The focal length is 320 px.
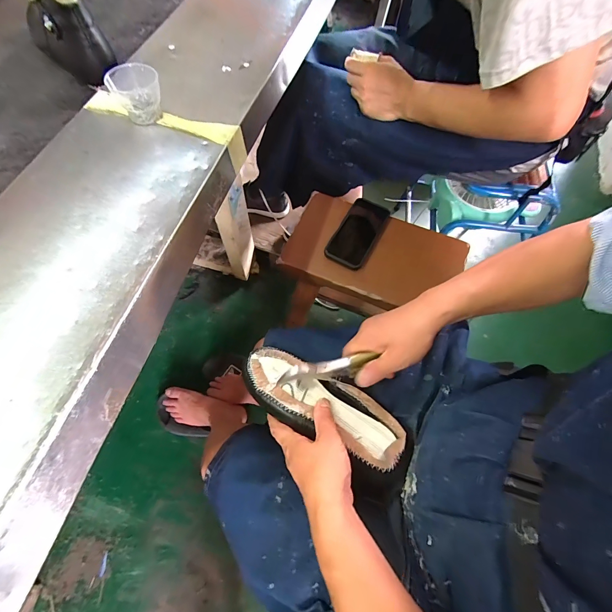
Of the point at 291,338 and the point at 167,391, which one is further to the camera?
the point at 167,391

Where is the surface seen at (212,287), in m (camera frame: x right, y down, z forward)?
(-0.319, -0.063, 1.098)

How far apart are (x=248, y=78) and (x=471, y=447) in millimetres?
589

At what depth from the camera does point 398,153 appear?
2.110 feet

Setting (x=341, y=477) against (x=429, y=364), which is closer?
(x=341, y=477)

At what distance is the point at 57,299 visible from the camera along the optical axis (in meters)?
0.34

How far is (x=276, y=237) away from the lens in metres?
1.06

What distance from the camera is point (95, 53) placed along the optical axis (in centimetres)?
49.1

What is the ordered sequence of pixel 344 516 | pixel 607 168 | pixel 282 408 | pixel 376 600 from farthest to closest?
pixel 607 168
pixel 282 408
pixel 344 516
pixel 376 600

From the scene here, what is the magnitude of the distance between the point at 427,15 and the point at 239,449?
71.9cm

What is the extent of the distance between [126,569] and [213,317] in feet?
2.20

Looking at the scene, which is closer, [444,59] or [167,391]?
[444,59]

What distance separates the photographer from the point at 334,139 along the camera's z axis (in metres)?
0.67

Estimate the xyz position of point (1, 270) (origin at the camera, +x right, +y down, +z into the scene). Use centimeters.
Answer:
(-33.2, -3.8, 35.2)

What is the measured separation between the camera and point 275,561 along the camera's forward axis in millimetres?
397

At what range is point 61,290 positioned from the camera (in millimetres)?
348

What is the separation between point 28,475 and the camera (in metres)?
0.28

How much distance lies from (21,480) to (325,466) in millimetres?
274

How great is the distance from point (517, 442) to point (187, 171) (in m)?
0.47

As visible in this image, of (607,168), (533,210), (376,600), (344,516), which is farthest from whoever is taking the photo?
(607,168)

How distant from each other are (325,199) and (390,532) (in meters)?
0.58

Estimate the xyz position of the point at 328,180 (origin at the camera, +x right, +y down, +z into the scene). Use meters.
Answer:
(0.056, -0.309, 0.793)

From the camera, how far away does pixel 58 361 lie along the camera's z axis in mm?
316
